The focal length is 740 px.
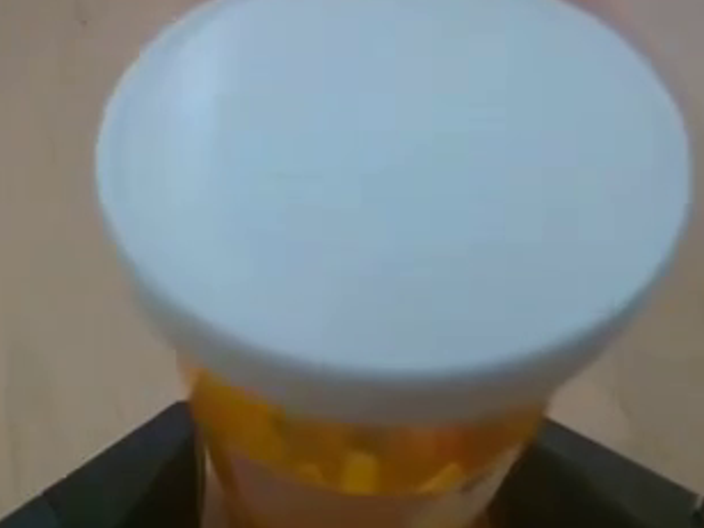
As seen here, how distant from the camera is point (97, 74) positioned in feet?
0.55

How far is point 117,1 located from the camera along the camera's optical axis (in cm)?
18.7

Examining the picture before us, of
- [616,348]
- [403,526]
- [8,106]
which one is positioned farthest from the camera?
[8,106]

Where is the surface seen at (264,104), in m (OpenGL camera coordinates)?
(-0.007, 0.013, -0.061)

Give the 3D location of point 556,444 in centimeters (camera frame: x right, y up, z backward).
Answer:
(2.5, -2.2, -9.1)

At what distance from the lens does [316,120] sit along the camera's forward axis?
60 millimetres

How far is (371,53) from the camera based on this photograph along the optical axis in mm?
65

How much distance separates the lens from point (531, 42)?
0.216 feet

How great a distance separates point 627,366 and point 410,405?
8.5 centimetres

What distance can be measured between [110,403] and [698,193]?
118 mm

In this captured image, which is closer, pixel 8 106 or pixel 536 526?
pixel 536 526

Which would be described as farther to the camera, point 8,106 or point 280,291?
point 8,106

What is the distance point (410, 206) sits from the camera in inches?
2.19

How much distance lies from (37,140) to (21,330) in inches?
1.95

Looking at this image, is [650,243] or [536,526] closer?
[650,243]

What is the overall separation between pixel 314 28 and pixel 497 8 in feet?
0.05

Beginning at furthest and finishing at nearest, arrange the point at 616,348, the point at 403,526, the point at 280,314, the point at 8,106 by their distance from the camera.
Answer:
the point at 8,106
the point at 616,348
the point at 403,526
the point at 280,314

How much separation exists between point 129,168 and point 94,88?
12.0 centimetres

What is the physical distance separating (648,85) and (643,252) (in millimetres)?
17

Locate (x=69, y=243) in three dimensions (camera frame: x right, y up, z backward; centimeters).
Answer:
(-5.3, 0.4, -13.6)

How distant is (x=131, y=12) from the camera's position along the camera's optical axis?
18.4cm

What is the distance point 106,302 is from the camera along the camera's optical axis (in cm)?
12.8

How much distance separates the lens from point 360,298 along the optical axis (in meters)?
0.05
